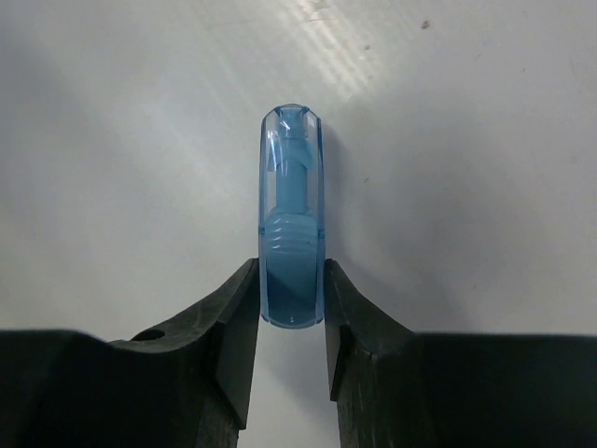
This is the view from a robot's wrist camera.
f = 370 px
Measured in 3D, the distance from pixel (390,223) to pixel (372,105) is 4.9 cm.
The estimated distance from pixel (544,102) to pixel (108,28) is 17.5 cm.
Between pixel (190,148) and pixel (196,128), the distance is 0.9 cm.
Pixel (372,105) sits 14.3 cm from the camera.
